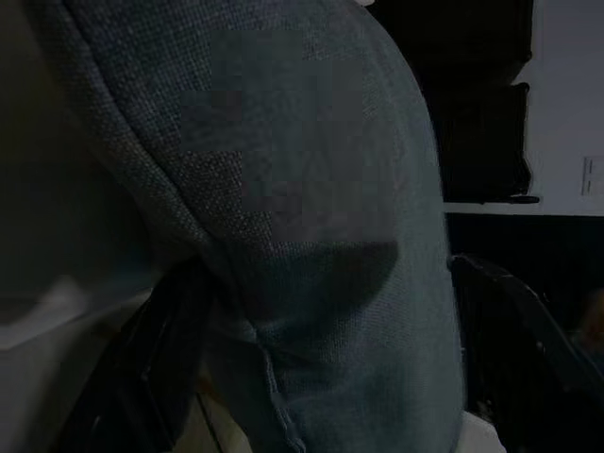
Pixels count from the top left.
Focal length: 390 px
[request] Need depth of the point at (276, 166) from the camera. No need to be exact.
[reply] 3 inches
[request] I need to know if the point at (174, 110) is closer than 1.5 inches to the camera.
[reply] no
[request] Nearer to camera: the point at (332, 236), or the point at (263, 60)?
[reply] the point at (263, 60)
[request] distance from camera to the point at (243, 154)? No need to be exact.
[reply] 3 inches
[request] How far into the scene is the point at (211, 94), counting from the camera? No need to be exact.
[reply] 3 inches
[request] i need the depth for the point at (335, 96)
No need to be exact.
[reply] 4 inches
